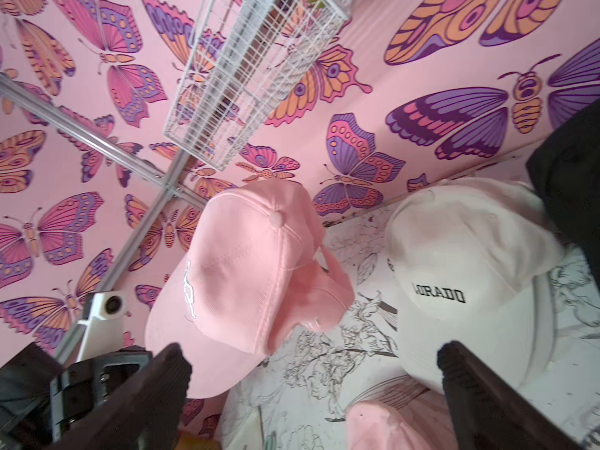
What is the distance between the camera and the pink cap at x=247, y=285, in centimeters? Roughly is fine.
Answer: 23 cm
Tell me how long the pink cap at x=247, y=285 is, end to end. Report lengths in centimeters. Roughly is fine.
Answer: 23 cm
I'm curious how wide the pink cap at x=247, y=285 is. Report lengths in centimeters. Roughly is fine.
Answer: 13 cm
